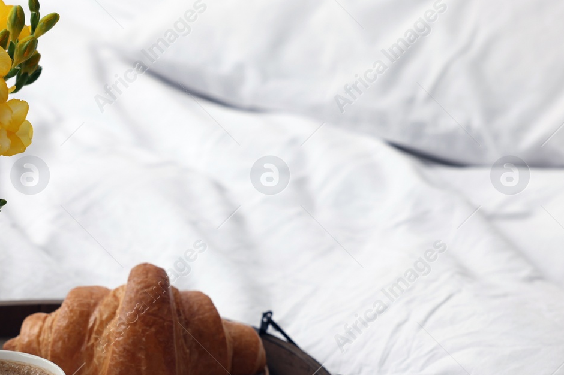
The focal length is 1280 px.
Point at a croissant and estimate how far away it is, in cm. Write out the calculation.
Position in the image: (142, 342)
Edges: (8, 340), (263, 351)
Apparent size = sqrt((263 - 8)**2 + (351 - 340)**2) = 255 px
Real size ~ 15.8 cm
Distance = focal length * real size / apparent size = 1280 * 15.8 / 255 = 79.3 cm
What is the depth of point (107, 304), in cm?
80.0
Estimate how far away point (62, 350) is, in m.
0.793
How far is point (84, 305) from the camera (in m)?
0.804
